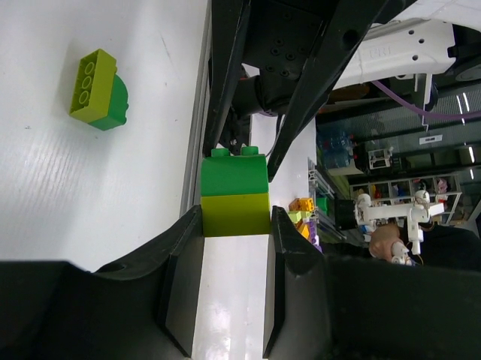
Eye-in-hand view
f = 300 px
Q: Which is safer from a crop that removes the top part of the photo, the green brick at [226, 175] or the yellow-green brick at [94, 84]?
[A] the yellow-green brick [B] the green brick
A: [B]
Q: After applying np.flipud to the image, which would appear lower, the yellow-green brick at [94, 84] or the green brick at [226, 175]?
[A] the yellow-green brick [B] the green brick
A: [A]
Q: Seen from the camera, does reaching the green brick at [226, 175] from its left put the hand between the yellow-green brick at [94, 84] and the green brick at [226, 175]?
[A] no [B] yes
A: [B]
Q: Suppose someone mistakenly exchanged the positions of the green brick at [226, 175] and the yellow-green brick at [94, 84]. Would the green brick at [226, 175] end up on the right or left of the yellow-green brick at [94, 84] from this camera's view?
[A] left [B] right
A: [A]
Q: With one ping from a sonar on the camera, would it pick up the echo off the yellow-green brick at [94, 84] after the one off the green brick at [226, 175]?
[A] no [B] yes
A: [B]
Q: Would it be wrong to call the green brick at [226, 175] the larger one compared with the yellow-green brick at [94, 84]?
[A] no [B] yes
A: [B]
